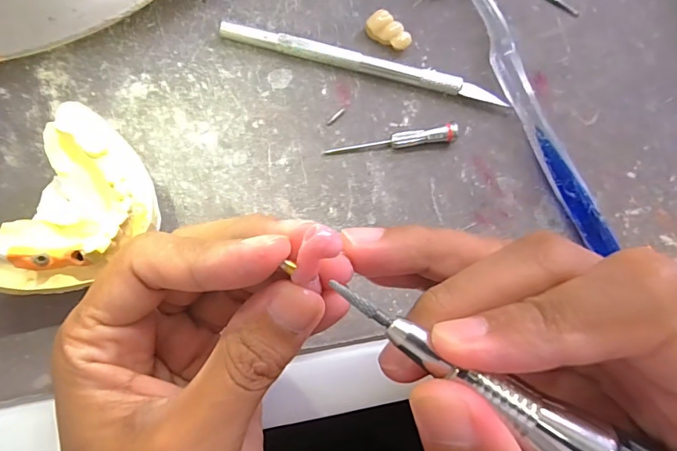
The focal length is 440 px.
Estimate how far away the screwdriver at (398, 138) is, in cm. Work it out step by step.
Opposite edges: (323, 153), (458, 133)
Actual size across the view ~ 6.2 cm
Size in the image = sqrt((458 - 323)**2 + (153 - 133)**2) = 136 px
Depth = focal length * actual size / size in the image = 440 * 6.2 / 136 = 20.1 cm
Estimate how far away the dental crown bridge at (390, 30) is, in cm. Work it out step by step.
Opposite edges: (369, 16), (405, 49)
Actual size across the view ~ 2.4 cm
Size in the image = sqrt((405 - 369)**2 + (49 - 16)**2) = 49 px
Depth = focal length * actual size / size in the image = 440 * 2.4 / 49 = 21.6 cm
